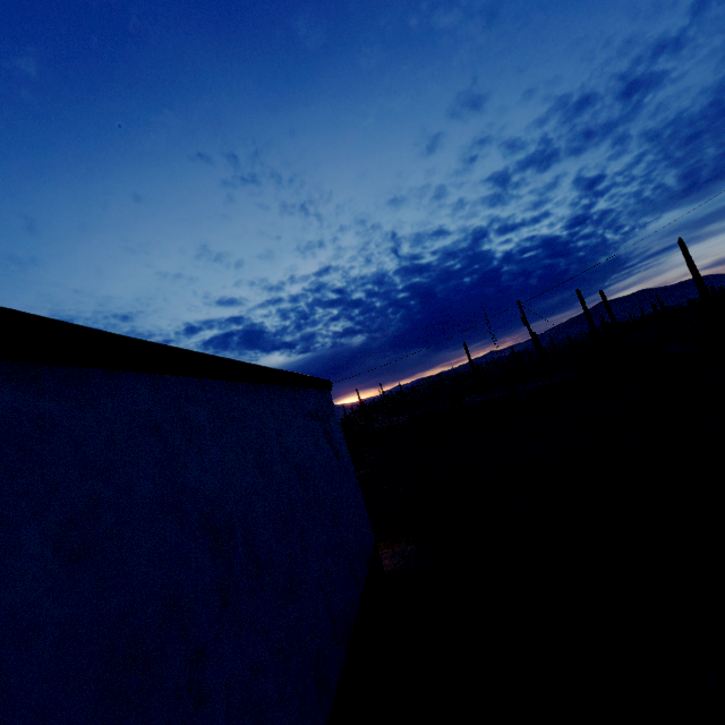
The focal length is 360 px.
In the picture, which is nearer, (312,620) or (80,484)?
(80,484)

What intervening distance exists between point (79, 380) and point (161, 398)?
76cm

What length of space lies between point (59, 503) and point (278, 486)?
2.93m

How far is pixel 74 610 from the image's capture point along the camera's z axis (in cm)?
192

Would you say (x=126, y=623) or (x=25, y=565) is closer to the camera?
(x=25, y=565)

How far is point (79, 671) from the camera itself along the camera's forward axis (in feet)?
6.07

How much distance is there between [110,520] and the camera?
2285 mm

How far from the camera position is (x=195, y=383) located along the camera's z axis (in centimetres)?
369

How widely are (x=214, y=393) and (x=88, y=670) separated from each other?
8.06 ft

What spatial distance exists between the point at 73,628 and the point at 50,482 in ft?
2.50

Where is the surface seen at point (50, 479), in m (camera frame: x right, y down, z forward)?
(-1.73, 0.65, 2.01)

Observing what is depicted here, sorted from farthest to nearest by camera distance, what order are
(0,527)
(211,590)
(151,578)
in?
(211,590), (151,578), (0,527)

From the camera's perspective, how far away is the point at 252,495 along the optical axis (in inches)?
160

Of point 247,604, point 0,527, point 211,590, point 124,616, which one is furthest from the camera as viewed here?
point 247,604

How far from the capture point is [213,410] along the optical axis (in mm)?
3855

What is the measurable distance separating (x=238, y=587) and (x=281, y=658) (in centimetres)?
99

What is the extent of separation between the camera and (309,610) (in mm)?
4508

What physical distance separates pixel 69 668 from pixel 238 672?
1.57m

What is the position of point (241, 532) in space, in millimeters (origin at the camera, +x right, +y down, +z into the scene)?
(-1208, 1708, 3631)

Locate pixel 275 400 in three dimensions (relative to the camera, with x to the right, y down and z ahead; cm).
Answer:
(-136, 60, 569)

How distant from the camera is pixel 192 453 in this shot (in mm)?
3277

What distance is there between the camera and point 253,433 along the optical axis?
180 inches

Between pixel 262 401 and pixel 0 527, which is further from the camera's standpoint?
pixel 262 401
